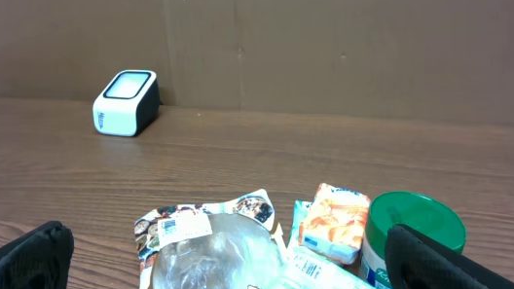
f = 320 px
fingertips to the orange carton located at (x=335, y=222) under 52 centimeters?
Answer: yes
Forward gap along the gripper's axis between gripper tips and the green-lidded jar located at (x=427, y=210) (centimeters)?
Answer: 12.4
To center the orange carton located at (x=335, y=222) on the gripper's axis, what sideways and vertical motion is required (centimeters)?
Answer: right by 9.0; down by 12.9
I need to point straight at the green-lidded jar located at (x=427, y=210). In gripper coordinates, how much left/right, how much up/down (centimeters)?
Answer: right by 15.0; down by 9.3
